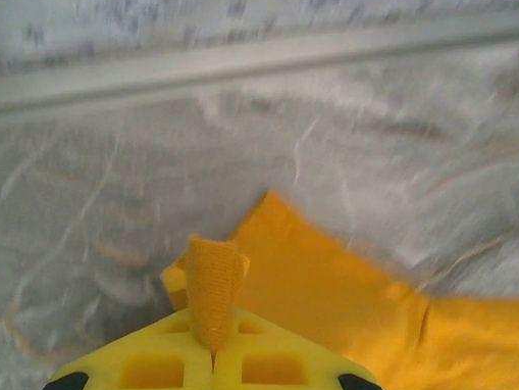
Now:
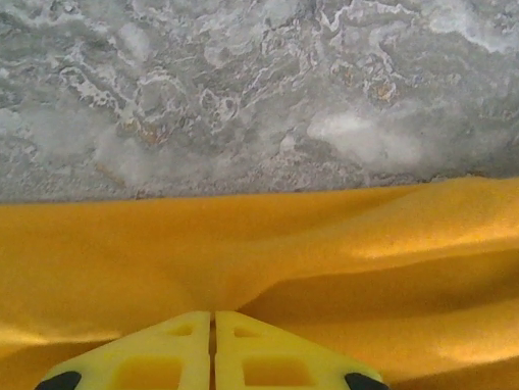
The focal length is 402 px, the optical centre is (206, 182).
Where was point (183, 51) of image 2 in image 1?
out of view
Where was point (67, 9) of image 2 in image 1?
out of view
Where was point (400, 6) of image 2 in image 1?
out of view
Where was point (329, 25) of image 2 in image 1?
out of view
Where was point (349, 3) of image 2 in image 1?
out of view
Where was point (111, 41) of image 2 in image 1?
out of view
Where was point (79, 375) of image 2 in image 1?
on the gripper
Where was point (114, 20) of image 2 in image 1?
out of view
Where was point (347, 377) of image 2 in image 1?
on the gripper
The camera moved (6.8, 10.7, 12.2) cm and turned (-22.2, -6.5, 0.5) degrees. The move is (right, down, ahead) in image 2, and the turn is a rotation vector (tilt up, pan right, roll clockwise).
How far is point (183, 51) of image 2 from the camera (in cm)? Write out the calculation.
Match in image 1: out of view, so can't triangulate
Depth by eye: about 10.9 cm
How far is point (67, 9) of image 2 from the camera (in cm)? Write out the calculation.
Match in image 1: out of view, so can't triangulate
Depth by eye: about 10.7 cm
